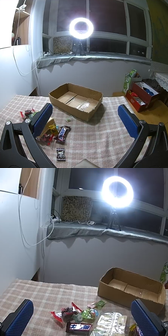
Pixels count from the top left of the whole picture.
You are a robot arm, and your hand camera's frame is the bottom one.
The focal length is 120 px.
Query: Depth estimate for the dark chocolate bar seen at (78, 327), please. I need it in inches.
Result: 10.0 inches
Query: Camera-to-point at (98, 198) range, in inches?
Result: 55.8 inches
Query: If you measured from the camera, would the point at (138, 173) or the point at (145, 253) be closer?
Result: the point at (145, 253)
Query: depth check: the point at (143, 325) beyond the point at (105, 227)?
Result: no
Query: closer to camera: the point at (141, 220) or the point at (127, 285)?
Result: the point at (127, 285)
Query: How far apart are the point at (138, 173) and the dark chocolate bar seen at (78, 327) in real space, point to point, in inches?
Result: 76.1 inches
Query: Roughly how far is the point at (141, 220) from the point at (127, 285) in the actual scene, in inches?
Result: 54.0 inches
